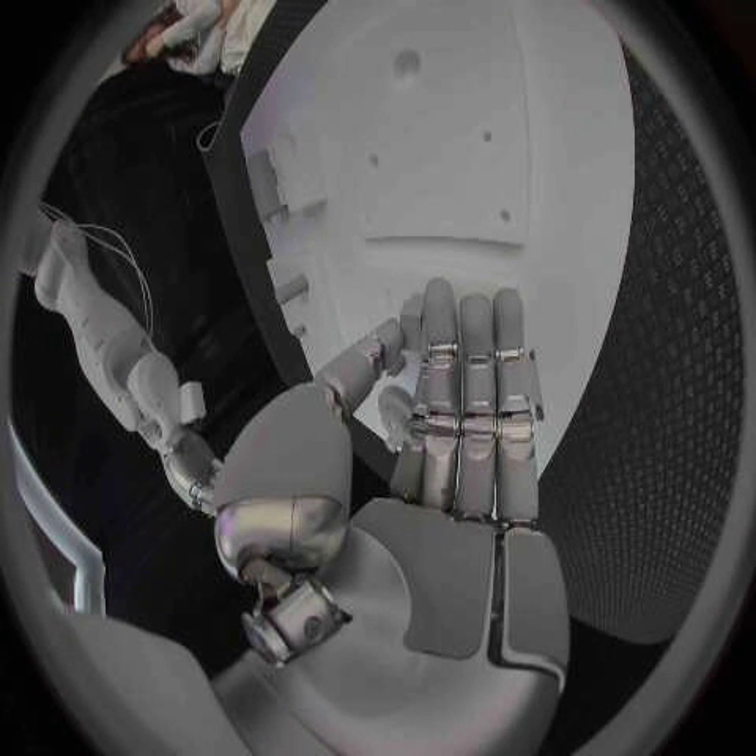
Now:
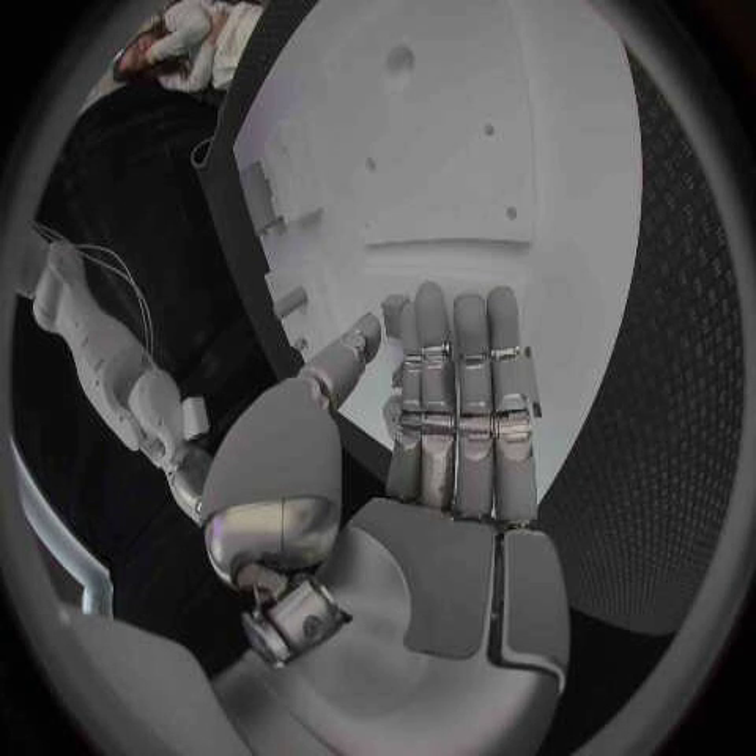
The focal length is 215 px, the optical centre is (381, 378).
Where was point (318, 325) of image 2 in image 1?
[318, 313]
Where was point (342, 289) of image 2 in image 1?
[342, 279]
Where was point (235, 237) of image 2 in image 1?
[238, 222]
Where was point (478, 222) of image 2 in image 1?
[473, 223]
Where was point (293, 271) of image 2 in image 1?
[295, 259]
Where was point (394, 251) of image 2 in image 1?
[394, 245]
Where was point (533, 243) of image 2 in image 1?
[525, 245]
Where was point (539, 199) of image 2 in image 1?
[533, 204]
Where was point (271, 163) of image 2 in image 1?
[278, 152]
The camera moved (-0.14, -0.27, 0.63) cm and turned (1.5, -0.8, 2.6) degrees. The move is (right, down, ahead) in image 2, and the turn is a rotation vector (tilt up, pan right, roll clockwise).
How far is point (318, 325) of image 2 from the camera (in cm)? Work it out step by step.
In image 1: (318, 313)
Lens distortion: too large to triangulate
Depth ≈ 23.8 cm
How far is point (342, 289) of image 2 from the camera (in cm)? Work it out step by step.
In image 1: (342, 279)
Lens distortion: too large to triangulate
Depth ≈ 19.3 cm
